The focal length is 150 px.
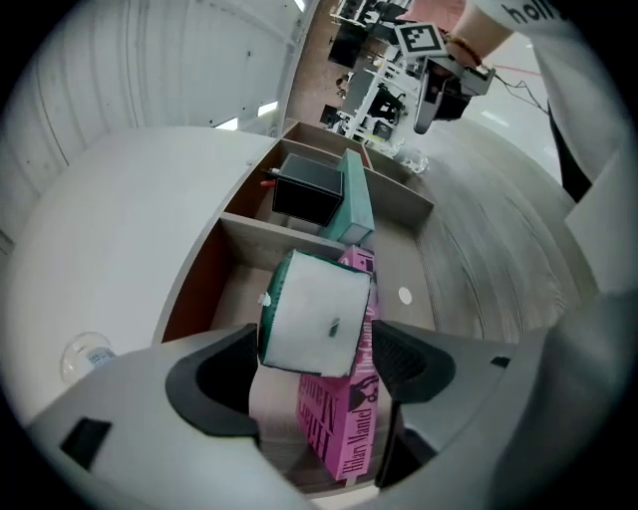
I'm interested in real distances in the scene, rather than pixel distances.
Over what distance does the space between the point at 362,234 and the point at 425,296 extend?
35.9cm

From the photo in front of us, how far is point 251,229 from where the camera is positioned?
0.187m

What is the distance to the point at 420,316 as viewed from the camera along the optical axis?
0.347m

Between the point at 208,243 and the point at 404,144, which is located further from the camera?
the point at 404,144

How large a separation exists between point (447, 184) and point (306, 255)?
1.933ft

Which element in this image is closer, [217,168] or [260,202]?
[260,202]

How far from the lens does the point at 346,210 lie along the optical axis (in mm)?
216

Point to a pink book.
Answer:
[344, 438]

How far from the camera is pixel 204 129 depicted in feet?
1.733

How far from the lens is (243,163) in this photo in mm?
446

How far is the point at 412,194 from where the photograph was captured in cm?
43.0

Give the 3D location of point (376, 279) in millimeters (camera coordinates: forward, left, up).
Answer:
(162, -66, -31)

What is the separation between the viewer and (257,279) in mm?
280

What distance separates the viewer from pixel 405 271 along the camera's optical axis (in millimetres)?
413

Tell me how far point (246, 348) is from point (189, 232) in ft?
1.106

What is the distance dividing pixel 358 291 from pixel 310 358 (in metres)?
0.058

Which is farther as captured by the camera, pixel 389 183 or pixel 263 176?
pixel 389 183

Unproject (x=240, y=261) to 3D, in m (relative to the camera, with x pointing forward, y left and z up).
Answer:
(0.270, 0.148, -0.018)
